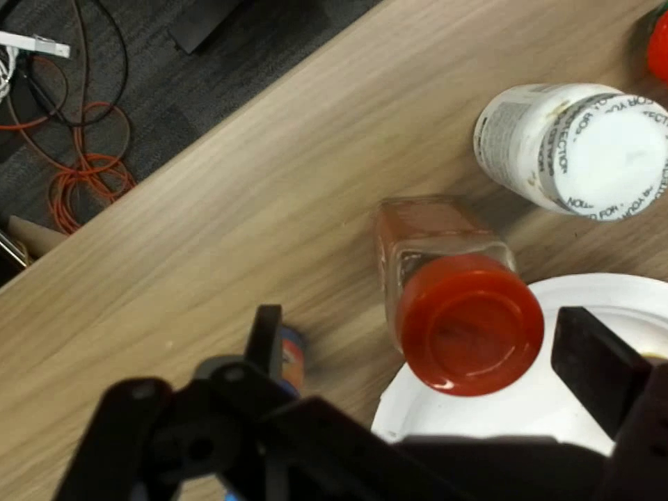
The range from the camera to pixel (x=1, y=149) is 1.296 m.
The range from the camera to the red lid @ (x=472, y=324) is 0.154 m.
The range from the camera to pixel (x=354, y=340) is 0.274 m.
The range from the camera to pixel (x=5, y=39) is 1.181 m.
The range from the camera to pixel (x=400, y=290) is 0.170 m.
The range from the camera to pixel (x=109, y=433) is 0.093 m.
